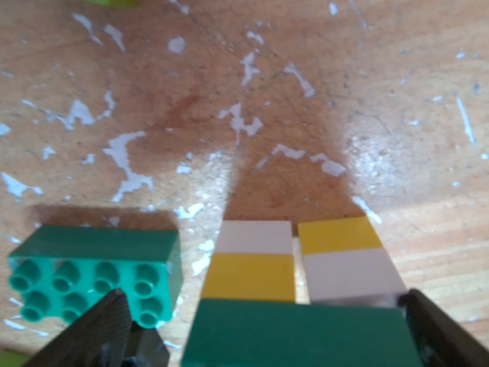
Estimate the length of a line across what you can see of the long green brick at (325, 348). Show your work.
Real size ≈ 5.9 cm
Edge pixels: (185, 348), (415, 348)
Apparent size = 415 − 185 = 230 px
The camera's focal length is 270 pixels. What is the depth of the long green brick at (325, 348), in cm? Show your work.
Distance = focal length × real size ÷ apparent size = 270 × 5.9 ÷ 230 = 6.9 cm
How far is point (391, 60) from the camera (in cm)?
9.9
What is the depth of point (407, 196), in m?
0.119
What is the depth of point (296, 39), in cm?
9.6
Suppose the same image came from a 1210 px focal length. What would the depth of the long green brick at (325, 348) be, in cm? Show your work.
Distance = focal length × real size ÷ apparent size = 1210 × 5.9 ÷ 230 = 31.0 cm
